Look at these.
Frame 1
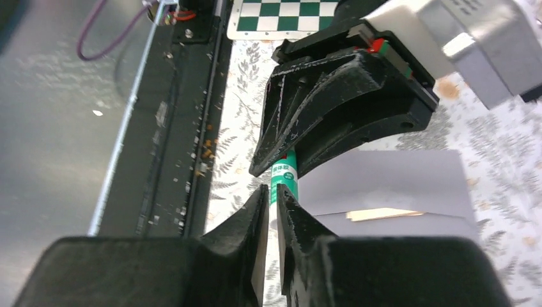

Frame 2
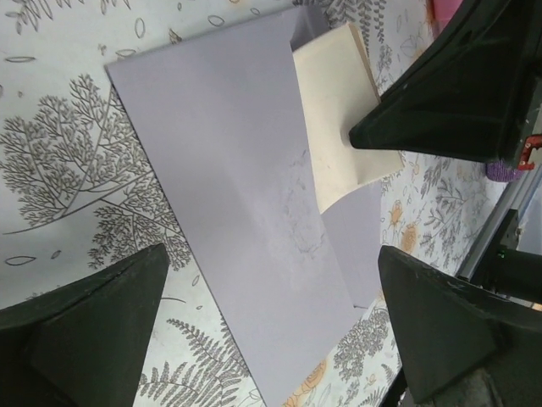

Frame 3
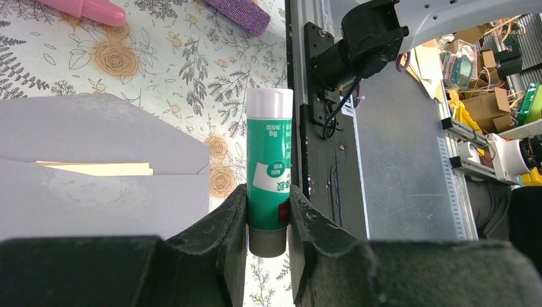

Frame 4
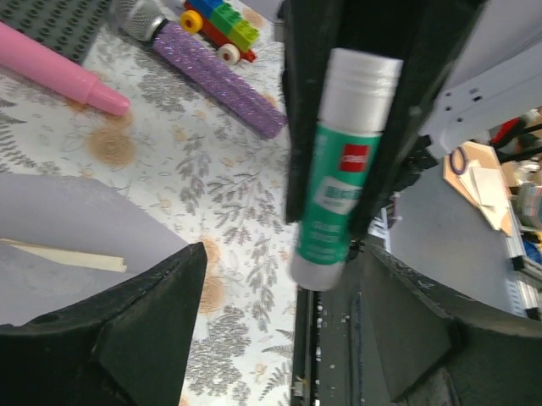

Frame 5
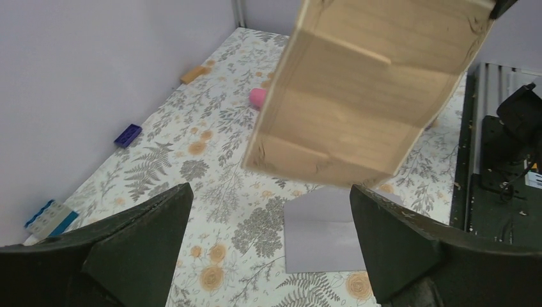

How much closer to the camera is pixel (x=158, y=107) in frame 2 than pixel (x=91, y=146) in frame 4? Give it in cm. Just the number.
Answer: 20.2
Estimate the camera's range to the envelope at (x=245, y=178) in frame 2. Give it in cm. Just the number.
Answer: 19.3
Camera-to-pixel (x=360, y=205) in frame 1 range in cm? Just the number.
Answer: 35.8
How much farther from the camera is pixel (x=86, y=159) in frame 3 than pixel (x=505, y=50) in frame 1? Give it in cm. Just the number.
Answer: 15.2
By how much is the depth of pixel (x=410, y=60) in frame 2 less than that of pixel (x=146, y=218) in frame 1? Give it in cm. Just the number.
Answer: 8.2
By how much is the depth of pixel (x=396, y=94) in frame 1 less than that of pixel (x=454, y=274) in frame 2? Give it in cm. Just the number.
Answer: 25.6
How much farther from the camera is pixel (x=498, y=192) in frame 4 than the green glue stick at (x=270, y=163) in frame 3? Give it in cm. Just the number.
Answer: 69.1
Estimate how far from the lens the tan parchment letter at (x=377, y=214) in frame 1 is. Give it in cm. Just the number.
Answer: 35.1
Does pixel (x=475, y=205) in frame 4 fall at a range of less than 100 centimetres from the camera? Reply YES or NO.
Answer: YES
